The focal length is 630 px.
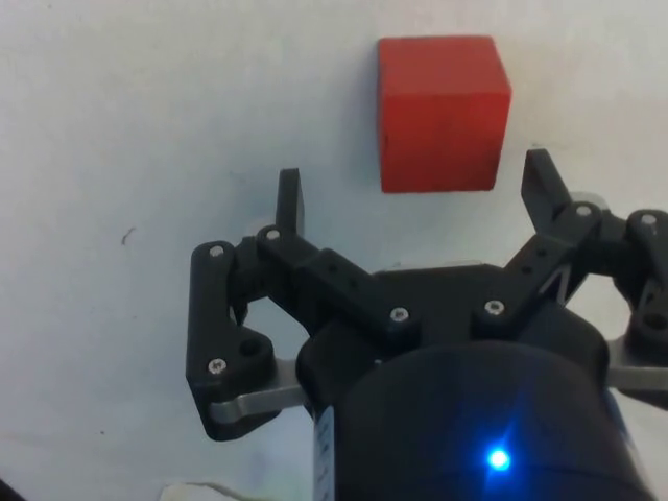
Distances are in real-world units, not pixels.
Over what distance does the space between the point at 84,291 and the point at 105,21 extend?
0.177 m

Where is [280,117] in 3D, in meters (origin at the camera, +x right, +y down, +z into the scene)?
(-0.027, -0.070, 0.309)

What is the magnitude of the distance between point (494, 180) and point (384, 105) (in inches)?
2.39

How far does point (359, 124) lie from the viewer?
0.311 metres

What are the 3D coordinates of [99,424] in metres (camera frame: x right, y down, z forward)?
(-0.182, 0.125, 0.493)

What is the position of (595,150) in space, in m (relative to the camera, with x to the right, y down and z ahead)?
(0.131, -0.056, 0.322)

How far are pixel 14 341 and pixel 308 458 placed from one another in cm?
24.1

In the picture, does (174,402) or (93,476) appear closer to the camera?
(174,402)

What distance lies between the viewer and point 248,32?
0.280 metres

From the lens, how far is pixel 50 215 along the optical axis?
351mm

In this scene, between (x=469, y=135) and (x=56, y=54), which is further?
(x=56, y=54)

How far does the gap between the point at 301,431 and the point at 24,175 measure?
278mm

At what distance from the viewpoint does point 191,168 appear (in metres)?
0.329

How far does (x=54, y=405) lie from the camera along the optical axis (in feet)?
1.558

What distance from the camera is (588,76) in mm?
295

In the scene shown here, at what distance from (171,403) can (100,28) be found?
0.284m

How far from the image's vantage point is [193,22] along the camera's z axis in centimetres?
27.7

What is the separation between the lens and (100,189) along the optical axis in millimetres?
339

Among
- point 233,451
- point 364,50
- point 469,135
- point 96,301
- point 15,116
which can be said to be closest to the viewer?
point 469,135

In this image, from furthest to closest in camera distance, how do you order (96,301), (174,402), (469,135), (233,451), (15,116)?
(233,451), (174,402), (96,301), (15,116), (469,135)

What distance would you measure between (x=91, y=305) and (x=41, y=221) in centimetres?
6.9

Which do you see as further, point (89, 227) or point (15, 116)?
point (89, 227)

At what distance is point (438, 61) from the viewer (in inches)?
10.36
